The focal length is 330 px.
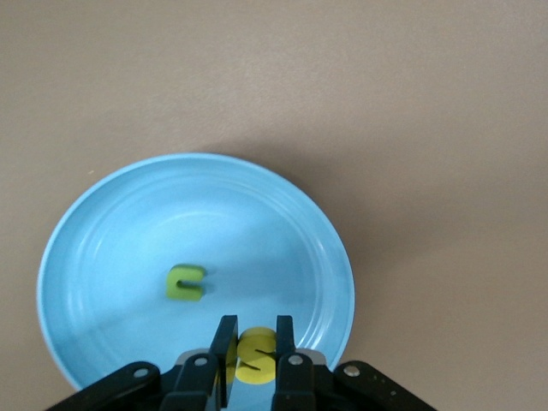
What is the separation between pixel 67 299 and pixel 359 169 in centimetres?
20.6

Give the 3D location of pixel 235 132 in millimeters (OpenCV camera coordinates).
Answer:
(-26, -49, 209)

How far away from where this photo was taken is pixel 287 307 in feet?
0.753

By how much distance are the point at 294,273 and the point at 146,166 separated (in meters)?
0.115

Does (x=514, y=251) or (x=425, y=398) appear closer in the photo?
(x=514, y=251)

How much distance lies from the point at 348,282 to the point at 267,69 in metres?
0.142

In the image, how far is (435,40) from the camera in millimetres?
206

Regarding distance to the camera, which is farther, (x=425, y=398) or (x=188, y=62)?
(x=425, y=398)

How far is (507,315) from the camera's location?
252mm

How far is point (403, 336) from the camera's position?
0.249 m

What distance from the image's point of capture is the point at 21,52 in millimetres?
192

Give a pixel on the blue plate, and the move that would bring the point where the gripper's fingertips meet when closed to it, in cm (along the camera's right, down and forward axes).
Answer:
[104, 214], offset (-9.6, -5.9, 3.8)

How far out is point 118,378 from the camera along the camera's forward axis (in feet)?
0.348

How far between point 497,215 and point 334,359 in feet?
0.502

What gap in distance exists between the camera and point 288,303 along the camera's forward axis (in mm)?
229

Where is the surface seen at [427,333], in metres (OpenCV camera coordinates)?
(0.115, 0.094, 0.250)

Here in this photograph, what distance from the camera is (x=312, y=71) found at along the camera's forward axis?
0.205 metres

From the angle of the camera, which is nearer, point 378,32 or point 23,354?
point 378,32
